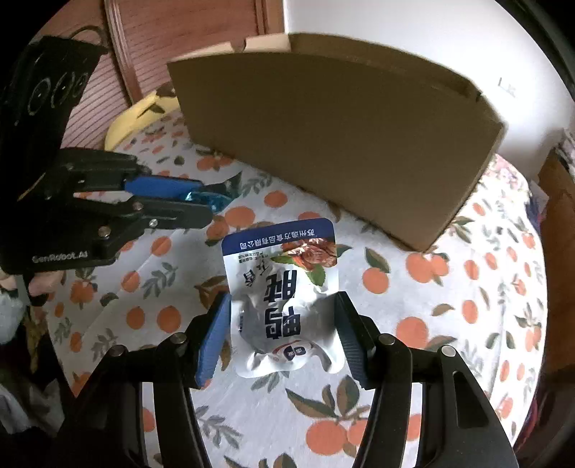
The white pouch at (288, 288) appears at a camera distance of 0.108 m.
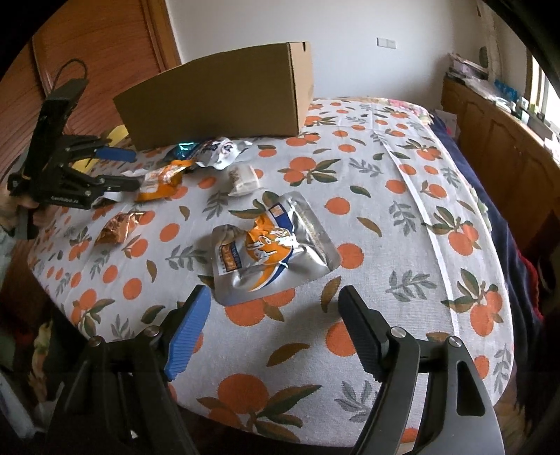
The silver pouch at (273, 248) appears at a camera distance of 0.138 m.
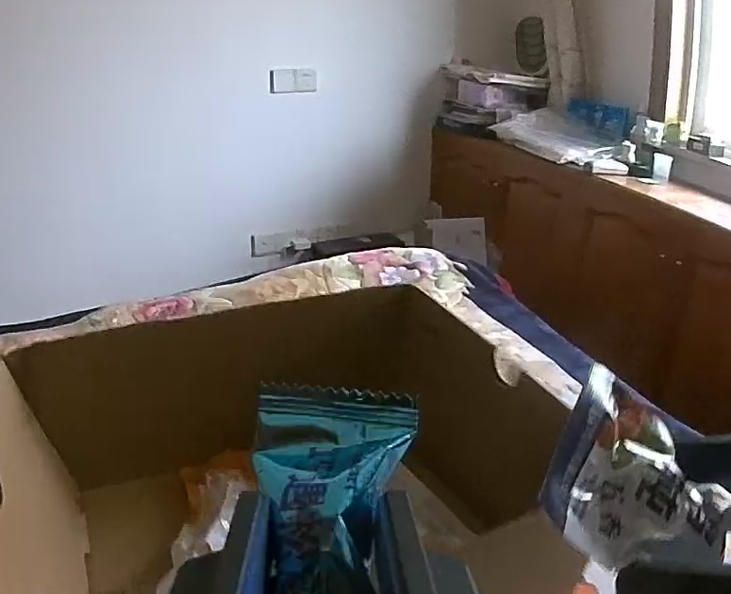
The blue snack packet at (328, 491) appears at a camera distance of 0.117 m.
